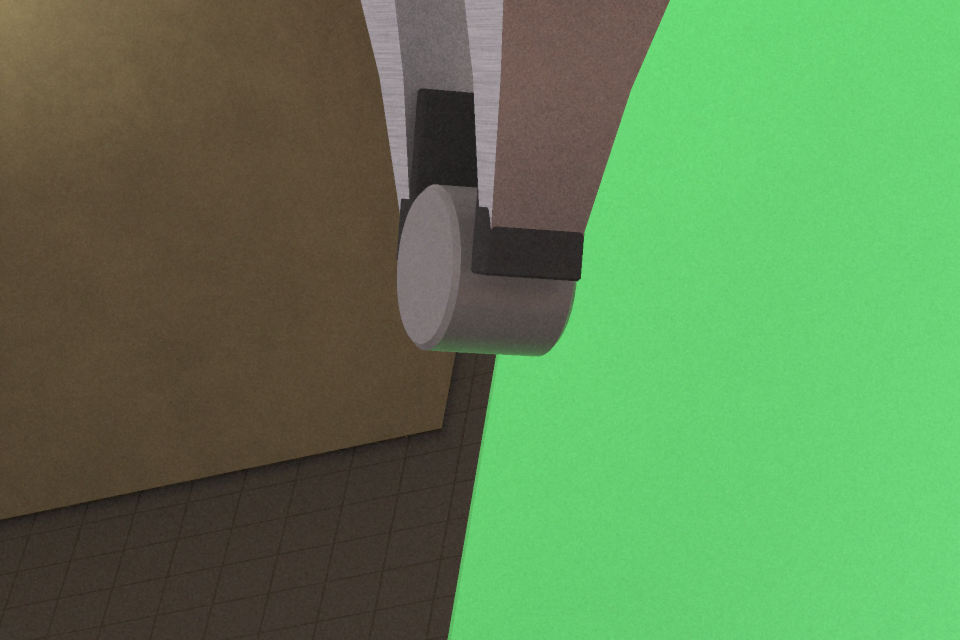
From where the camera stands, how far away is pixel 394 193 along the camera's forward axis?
8.996ft

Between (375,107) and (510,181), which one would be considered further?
(375,107)

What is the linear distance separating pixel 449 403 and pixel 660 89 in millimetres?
1585

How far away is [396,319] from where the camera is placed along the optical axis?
8.786 feet

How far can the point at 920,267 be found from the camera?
41.41 inches

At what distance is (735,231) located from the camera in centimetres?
110.1

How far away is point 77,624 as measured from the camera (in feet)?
8.812

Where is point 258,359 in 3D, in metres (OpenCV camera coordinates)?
(-0.171, 0.030, 2.713)

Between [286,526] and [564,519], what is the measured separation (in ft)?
5.594

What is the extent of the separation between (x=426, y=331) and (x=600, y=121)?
51 millimetres

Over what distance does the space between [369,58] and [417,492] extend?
0.346 m

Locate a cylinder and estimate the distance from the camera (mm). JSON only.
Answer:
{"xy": [467, 297], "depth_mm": 625}

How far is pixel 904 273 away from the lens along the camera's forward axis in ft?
3.452

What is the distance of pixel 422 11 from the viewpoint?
652mm

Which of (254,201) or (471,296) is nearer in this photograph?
(471,296)

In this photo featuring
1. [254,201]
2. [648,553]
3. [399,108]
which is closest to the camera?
[399,108]

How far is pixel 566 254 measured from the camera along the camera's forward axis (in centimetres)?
62.2

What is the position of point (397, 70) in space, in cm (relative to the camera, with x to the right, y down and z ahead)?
(-1.5, -4.6, 65.4)
